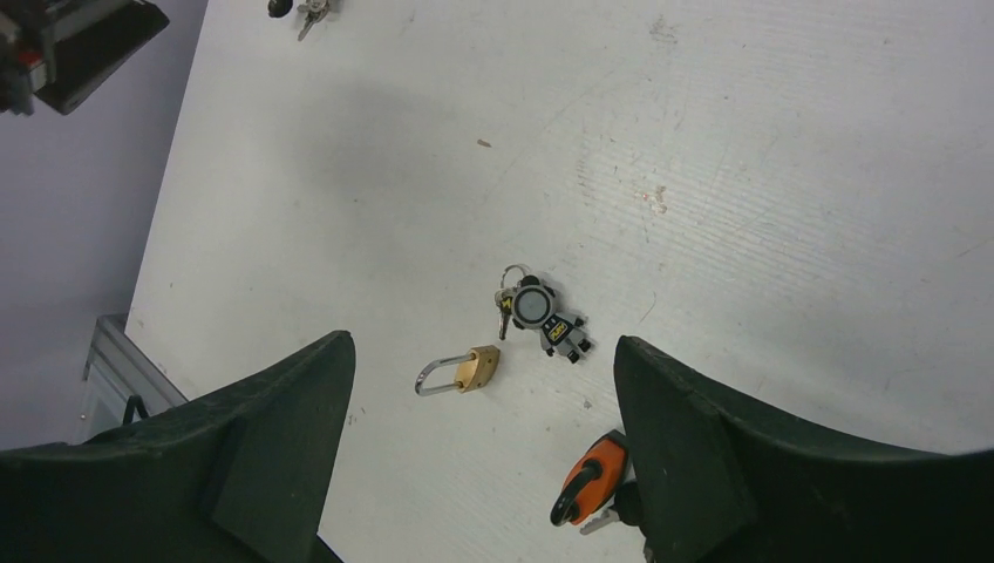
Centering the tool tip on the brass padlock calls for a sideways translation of 0.007 meters left.
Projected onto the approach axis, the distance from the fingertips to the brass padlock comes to 0.084 meters.
